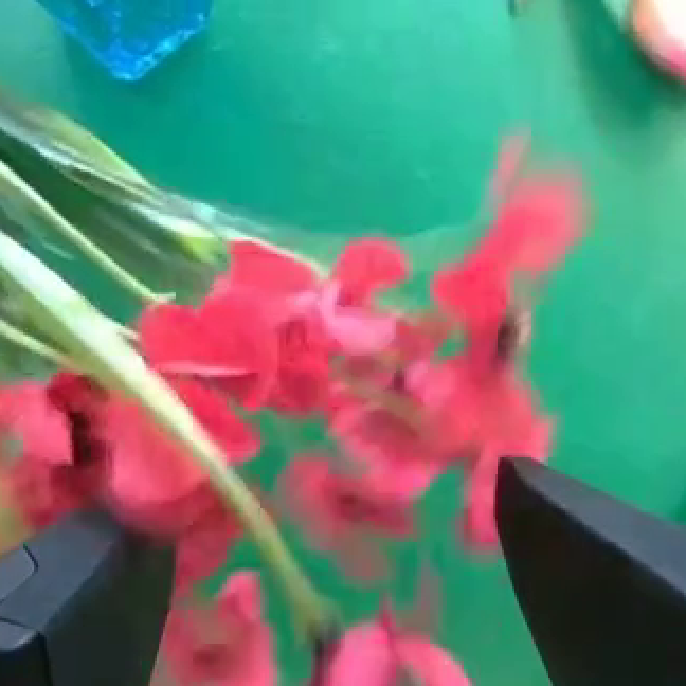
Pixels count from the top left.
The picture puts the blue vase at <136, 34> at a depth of 23.4 cm.
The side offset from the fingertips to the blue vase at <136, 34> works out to 6.3 cm left.
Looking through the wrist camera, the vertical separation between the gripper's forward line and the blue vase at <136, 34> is 8.3 cm up.
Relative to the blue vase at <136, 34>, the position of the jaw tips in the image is lower.
